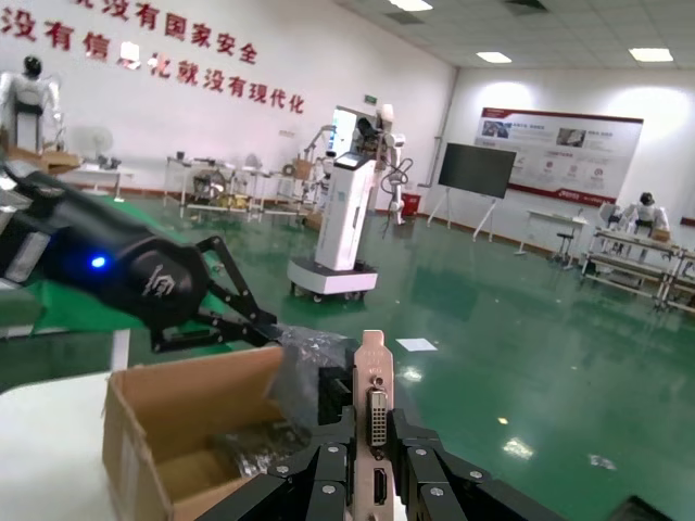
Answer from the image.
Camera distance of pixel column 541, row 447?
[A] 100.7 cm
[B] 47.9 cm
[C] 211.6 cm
C
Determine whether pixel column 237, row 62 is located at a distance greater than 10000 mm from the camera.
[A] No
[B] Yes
A
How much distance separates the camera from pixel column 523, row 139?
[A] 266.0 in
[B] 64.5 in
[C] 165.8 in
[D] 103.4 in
A
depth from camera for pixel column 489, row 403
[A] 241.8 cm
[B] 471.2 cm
A
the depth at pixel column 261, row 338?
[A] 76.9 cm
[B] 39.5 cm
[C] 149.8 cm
B
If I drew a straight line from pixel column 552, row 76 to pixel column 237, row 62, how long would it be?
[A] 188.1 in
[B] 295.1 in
A
